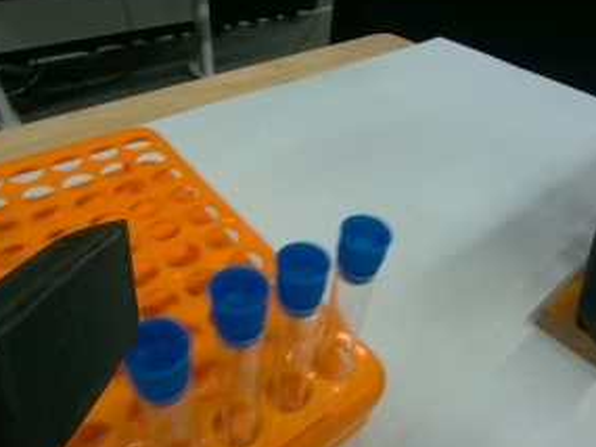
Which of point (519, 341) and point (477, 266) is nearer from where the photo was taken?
point (519, 341)

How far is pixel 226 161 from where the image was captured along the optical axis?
37.9cm

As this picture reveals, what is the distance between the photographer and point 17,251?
0.228 meters

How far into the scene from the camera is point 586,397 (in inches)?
9.03

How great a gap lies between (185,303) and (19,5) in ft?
5.340

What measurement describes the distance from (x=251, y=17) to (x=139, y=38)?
62.1cm

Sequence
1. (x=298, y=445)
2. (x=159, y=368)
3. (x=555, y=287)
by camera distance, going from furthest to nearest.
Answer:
1. (x=555, y=287)
2. (x=298, y=445)
3. (x=159, y=368)

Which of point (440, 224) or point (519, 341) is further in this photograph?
point (440, 224)

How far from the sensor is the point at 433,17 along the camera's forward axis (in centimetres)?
123.1

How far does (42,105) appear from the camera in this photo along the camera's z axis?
172.6cm

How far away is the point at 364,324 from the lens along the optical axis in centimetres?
26.0

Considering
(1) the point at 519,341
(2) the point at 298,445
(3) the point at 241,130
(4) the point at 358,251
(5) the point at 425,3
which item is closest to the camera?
(4) the point at 358,251

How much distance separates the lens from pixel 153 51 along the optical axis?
84.67 inches

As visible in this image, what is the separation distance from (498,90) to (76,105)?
1.640m

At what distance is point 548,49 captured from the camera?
3.094 feet

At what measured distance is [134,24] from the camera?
5.483ft

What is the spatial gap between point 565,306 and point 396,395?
0.116 metres

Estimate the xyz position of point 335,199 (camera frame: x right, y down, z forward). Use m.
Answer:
(0.029, -0.018, 0.347)

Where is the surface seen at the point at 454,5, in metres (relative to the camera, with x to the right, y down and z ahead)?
(0.406, -0.566, 1.154)

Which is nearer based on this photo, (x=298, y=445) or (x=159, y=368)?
(x=159, y=368)

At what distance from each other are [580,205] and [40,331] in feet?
1.289

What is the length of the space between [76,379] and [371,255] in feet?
0.290

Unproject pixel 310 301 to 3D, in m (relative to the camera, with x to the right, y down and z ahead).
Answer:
(0.004, 0.023, 0.133)
